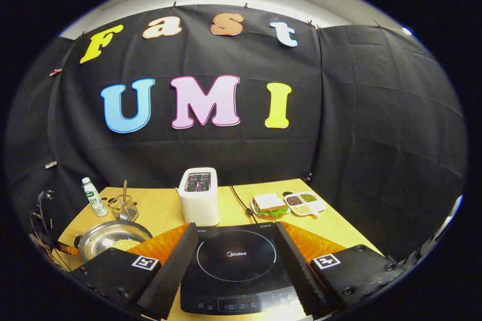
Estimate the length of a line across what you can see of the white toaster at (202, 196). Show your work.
Physical size ~ 11.9 cm
Opposite edges: (179, 198), (217, 196)
Size in the image = sqrt((217 - 179)**2 + (198 - 196)**2) = 38 px
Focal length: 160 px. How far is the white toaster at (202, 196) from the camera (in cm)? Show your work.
Distance from the camera = focal length * physical size / size in the image = 160 * 11.9 / 38 = 50.1 cm
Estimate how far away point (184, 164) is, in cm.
84.3
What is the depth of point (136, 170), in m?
0.79
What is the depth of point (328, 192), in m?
0.94
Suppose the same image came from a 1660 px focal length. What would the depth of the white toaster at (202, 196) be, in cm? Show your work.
Distance from the camera = focal length * physical size / size in the image = 1660 * 11.9 / 38 = 519.8 cm
